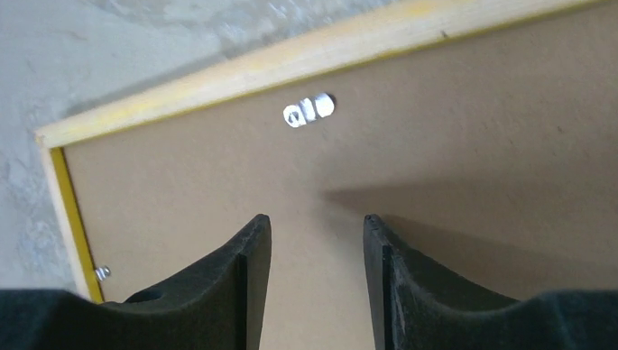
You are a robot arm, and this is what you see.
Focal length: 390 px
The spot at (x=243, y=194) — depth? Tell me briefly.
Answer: The spot at (x=243, y=194) lies at roughly 19.9cm from the camera.
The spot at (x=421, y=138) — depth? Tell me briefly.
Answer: The spot at (x=421, y=138) lies at roughly 14.5cm from the camera.
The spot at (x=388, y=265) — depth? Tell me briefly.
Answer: The spot at (x=388, y=265) lies at roughly 9.5cm from the camera.
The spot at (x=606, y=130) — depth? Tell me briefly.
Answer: The spot at (x=606, y=130) lies at roughly 11.4cm from the camera.
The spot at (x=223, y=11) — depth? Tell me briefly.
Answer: The spot at (x=223, y=11) lies at roughly 18.5cm from the camera.
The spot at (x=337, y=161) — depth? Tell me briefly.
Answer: The spot at (x=337, y=161) lies at roughly 16.6cm from the camera.
